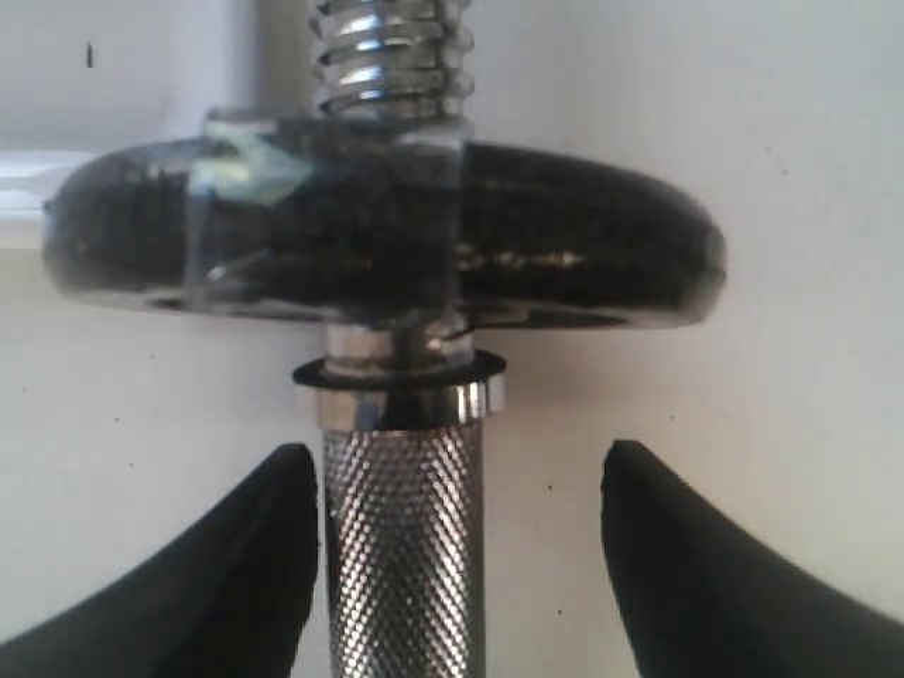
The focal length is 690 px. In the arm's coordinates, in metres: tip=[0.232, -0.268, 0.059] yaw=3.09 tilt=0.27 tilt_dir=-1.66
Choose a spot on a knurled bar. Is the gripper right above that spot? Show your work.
Knurled bar: at (403, 551)
Where the gripper would land: (459, 492)
Error right in the image: about -0.008 m
Error up in the image: about 0.000 m
Image right, in the arm's axes = (cos(yaw), sin(yaw)) = (cos(3.09), sin(3.09)) = (-0.999, 0.052)
Image up, in the arm's axes = (-sin(yaw), cos(yaw)) = (-0.052, -0.999)
Move = error right * image right + error up * image up = -0.008 * (-0.999, 0.052) + 0.000 * (-0.052, -0.999) = (0.008, 0.000) m
Goal = tip + move = (0.232, -0.268) + (0.008, 0.000) = (0.240, -0.268) m
Length of the move = sqrt(0.008^2 + 0.000^2) = 0.008 m
Lined up (within 0.02 m)? 0.008 < 0.02, so yes
